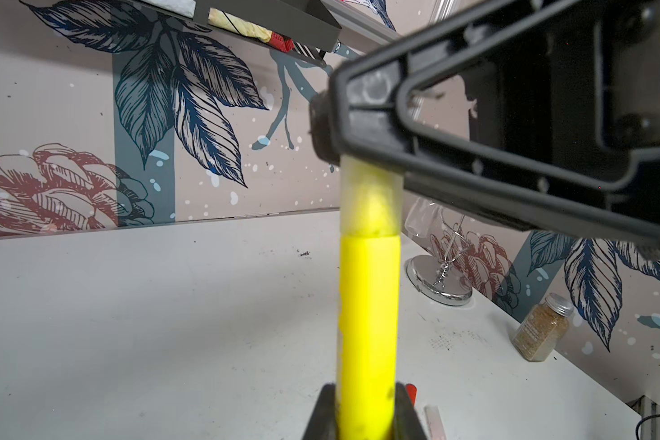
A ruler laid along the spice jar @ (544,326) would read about 12 centimetres.
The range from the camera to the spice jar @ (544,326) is 53 centimetres.
